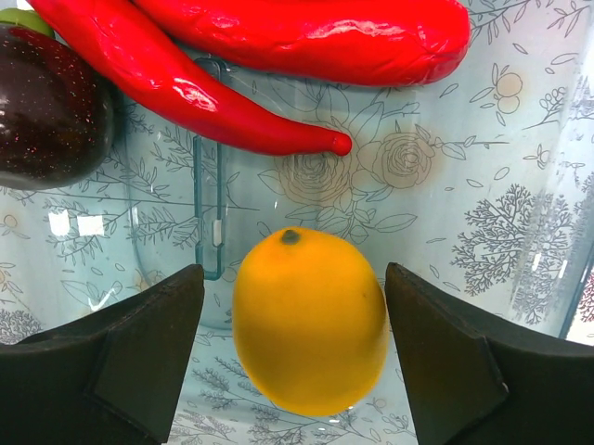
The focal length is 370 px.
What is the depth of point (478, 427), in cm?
7.4
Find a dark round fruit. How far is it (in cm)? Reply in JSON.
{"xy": [57, 108], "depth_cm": 13.1}
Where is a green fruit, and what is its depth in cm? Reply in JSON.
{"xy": [35, 20], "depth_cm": 13.6}
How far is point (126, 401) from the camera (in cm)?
8.4
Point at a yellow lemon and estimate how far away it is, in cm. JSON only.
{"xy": [310, 322], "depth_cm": 12.7}
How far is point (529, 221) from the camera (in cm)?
16.8
